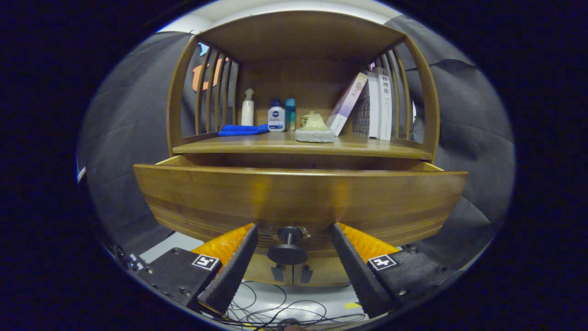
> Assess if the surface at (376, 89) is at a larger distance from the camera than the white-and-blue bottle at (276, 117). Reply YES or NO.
NO
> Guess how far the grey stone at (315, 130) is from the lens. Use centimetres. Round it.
24 centimetres
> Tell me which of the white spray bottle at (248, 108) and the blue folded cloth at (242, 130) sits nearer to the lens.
the blue folded cloth
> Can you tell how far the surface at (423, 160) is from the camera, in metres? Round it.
0.22 metres
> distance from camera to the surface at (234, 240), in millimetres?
101 millimetres
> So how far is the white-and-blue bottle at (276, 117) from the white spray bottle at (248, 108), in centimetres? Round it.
12 centimetres
